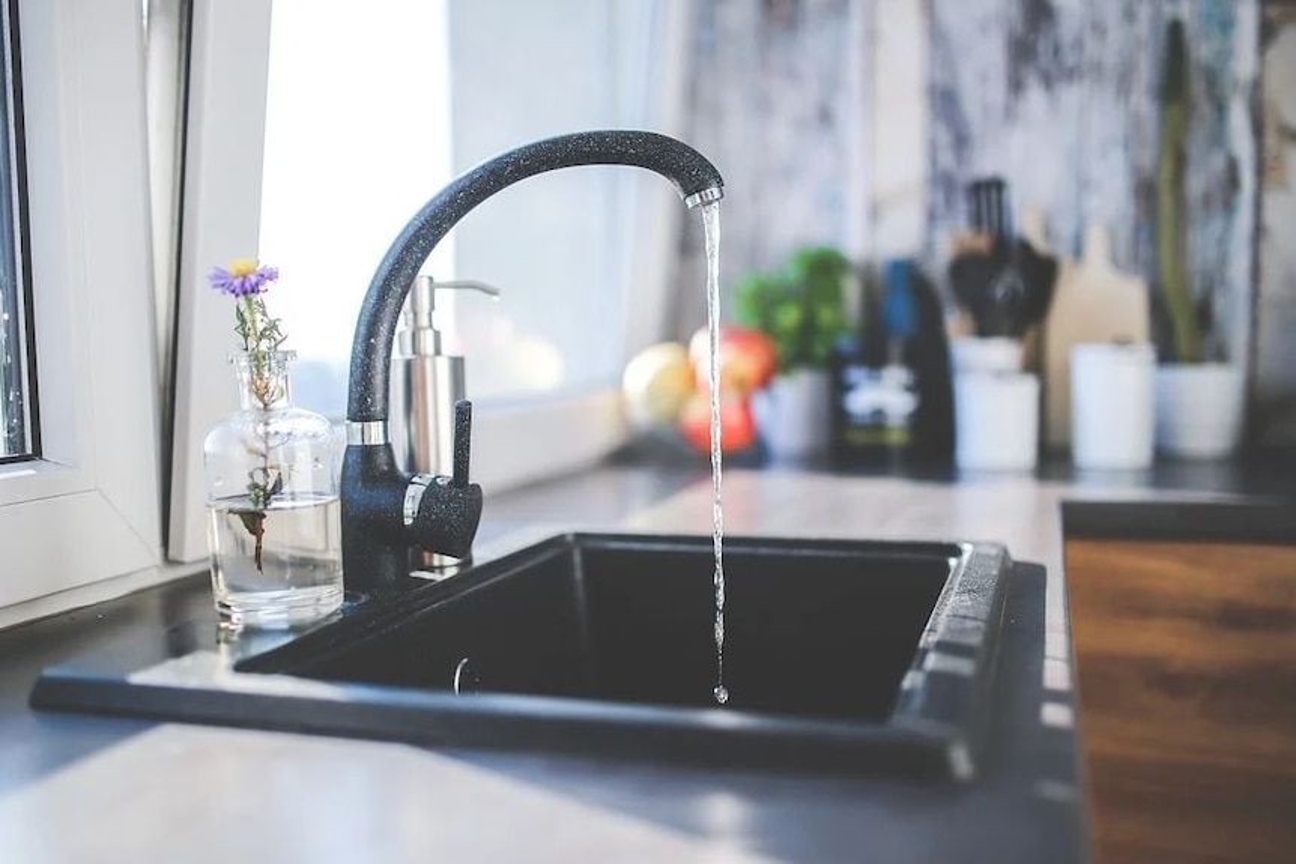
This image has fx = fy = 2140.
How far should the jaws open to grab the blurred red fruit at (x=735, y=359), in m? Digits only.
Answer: 0.09
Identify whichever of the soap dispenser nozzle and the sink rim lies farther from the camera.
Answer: soap dispenser nozzle
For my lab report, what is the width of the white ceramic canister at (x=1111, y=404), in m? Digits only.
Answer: 0.08
